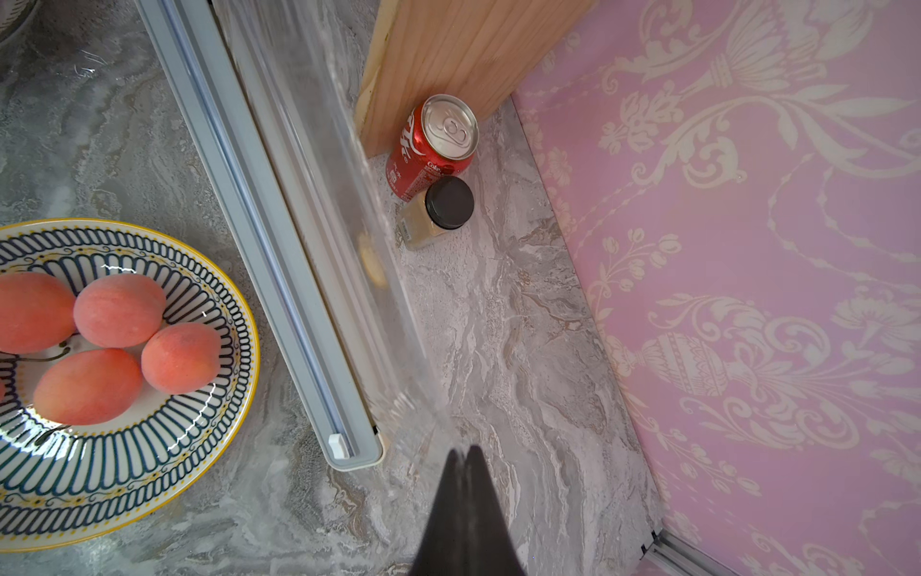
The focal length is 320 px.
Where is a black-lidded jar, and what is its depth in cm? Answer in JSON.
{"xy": [436, 212], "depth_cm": 27.6}
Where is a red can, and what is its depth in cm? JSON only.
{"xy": [433, 152], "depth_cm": 27.4}
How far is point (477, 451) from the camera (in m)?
0.09
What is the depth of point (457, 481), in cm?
7.9
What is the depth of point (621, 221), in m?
0.41
